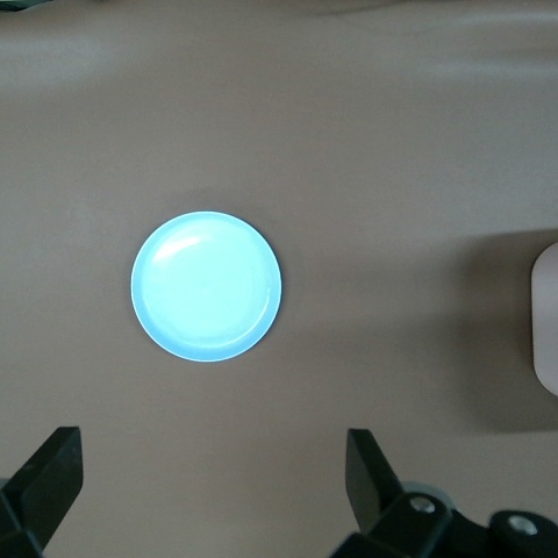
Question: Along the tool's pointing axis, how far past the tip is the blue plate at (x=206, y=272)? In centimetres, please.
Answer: 40.5

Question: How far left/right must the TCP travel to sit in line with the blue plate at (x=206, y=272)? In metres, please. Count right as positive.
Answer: -0.035

